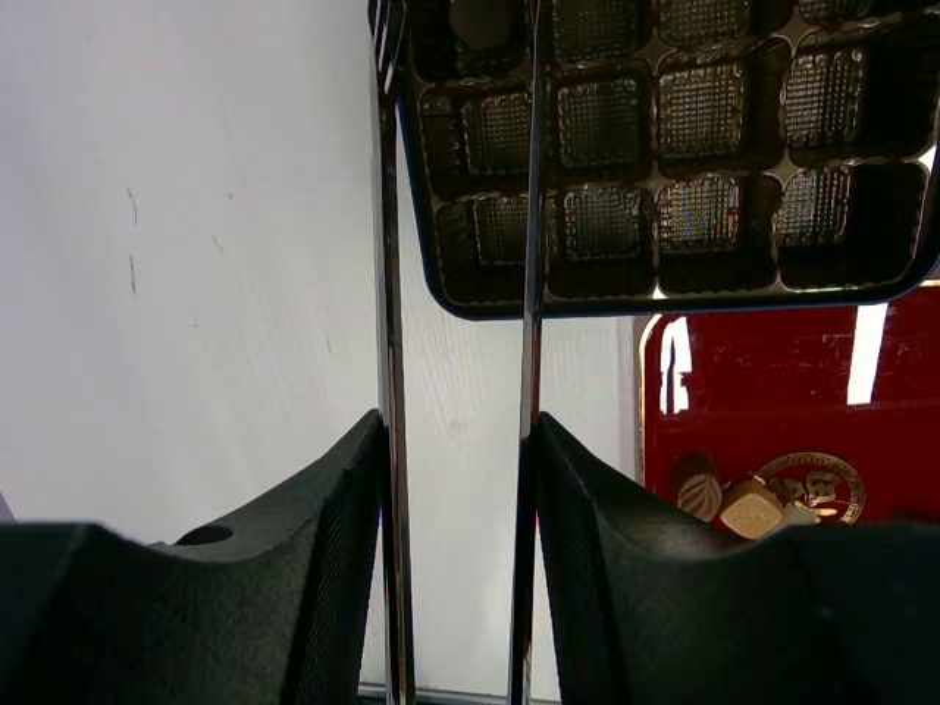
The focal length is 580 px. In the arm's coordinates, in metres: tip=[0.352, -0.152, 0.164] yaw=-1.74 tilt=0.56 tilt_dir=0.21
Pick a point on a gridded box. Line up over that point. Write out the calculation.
Gridded box: pixel (691, 132)
Going straight down, the gripper lands at: (513, 320)
Gap right in the picture: about 0.066 m
Gap up in the picture: about 0.073 m
Picture right, in the arm's axes = (cos(yaw), sin(yaw)) = (cos(-1.74), sin(-1.74)) = (-0.168, -0.986)
Picture up, in the arm's axes = (-sin(yaw), cos(yaw)) = (0.986, -0.168)
Move = gap right * picture right + gap up * picture up = 0.066 * (-0.168, -0.986) + 0.073 * (0.986, -0.168) = (0.061, -0.077) m
New position = tip + move = (0.352, -0.152) + (0.061, -0.077) = (0.413, -0.229) m
Distance to move = sqrt(0.061^2 + (-0.077)^2) = 0.098 m
Lined up already (within 0.02 m)? 0.098 >= 0.02, so no
